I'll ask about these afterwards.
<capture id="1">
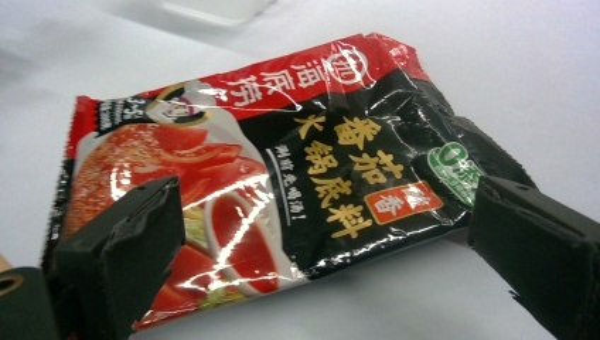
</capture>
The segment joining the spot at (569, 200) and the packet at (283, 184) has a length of 156 mm.
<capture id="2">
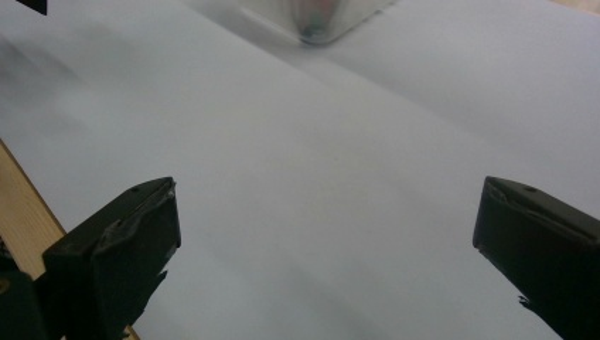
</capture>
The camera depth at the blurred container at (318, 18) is 263 mm.
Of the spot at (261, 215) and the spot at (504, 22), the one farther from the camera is the spot at (504, 22).
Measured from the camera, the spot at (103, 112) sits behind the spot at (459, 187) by 33 mm.
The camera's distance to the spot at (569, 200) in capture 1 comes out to 166 mm.
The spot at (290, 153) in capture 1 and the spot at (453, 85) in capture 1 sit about 140 mm from each other.
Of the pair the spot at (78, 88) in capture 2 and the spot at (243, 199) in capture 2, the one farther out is the spot at (78, 88) in capture 2.
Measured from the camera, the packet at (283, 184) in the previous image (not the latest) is 149 mm away.
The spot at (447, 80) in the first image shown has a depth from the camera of 223 mm.
